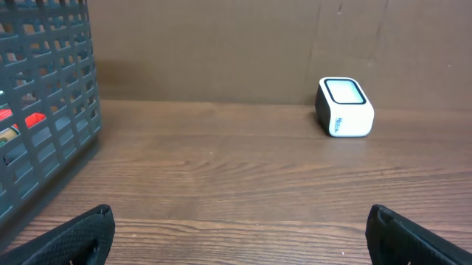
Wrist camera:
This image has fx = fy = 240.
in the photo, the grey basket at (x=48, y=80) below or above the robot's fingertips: above
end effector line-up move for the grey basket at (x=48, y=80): left: 21.6 centimeters, up: 0.7 centimeters
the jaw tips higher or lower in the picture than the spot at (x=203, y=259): higher
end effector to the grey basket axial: 20.0 centimeters
